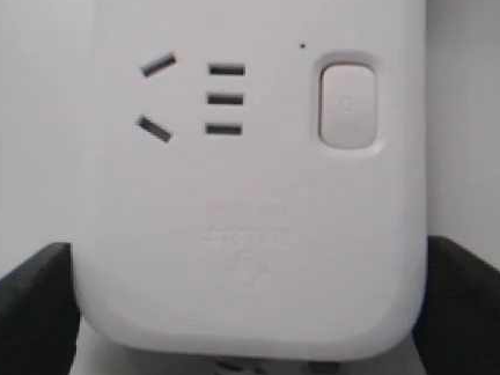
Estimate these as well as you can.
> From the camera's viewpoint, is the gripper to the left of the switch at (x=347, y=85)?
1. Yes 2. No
1. Yes
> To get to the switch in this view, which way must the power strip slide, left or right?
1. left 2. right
2. right
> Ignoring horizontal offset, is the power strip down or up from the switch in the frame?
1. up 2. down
2. down
